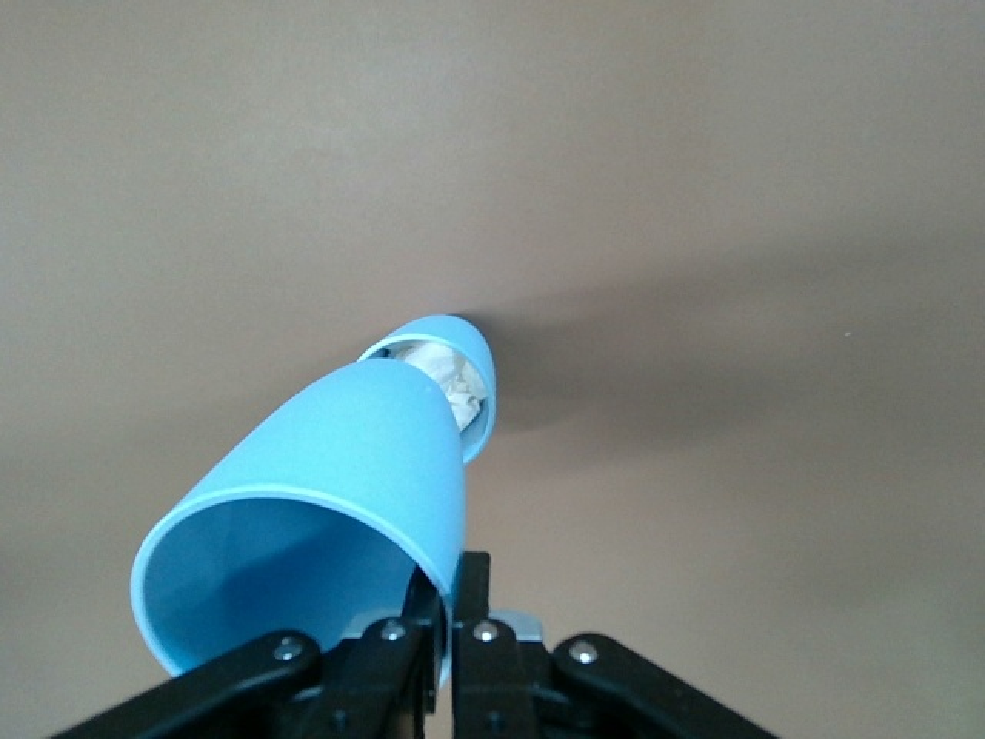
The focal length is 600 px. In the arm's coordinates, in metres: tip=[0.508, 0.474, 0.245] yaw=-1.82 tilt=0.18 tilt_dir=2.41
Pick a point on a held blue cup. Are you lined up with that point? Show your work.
Held blue cup: pixel (310, 493)
Where the gripper would land: (507, 360)
Error right in the picture ≈ -0.026 m
Error up in the picture ≈ 0.044 m, ignoring height (the point only appears below the landing spot because of the viewpoint)
Picture right, in the arm's axes = (cos(yaw), sin(yaw)) = (cos(-1.82), sin(-1.82)) = (-0.247, -0.969)
Picture up, in the arm's axes = (-sin(yaw), cos(yaw)) = (0.969, -0.247)
Move = error right × picture right + error up × picture up = -0.026 × (-0.247, -0.969) + 0.044 × (0.969, -0.247) = (0.049, 0.014) m
New position = tip + move = (0.508, 0.474) + (0.049, 0.014) = (0.557, 0.488) m
Length of the move = √(0.049² + 0.014²) = 0.051 m
Lined up (within 0.02 m)? 0.051 ≥ 0.02, so no
